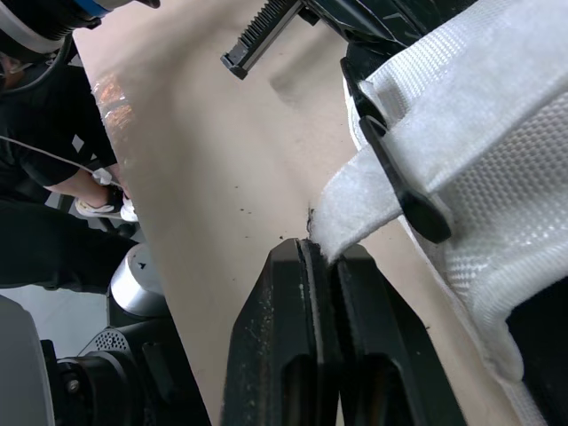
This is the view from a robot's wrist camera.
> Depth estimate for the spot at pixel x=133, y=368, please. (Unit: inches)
10.5 inches
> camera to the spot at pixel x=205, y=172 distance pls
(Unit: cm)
22.3 centimeters
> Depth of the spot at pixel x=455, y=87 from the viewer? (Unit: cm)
6.7 centimeters
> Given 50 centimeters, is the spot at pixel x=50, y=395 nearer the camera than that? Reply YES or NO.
YES
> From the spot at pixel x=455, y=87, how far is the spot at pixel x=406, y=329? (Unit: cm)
4.7 centimeters
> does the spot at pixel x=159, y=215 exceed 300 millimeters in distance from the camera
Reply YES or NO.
NO
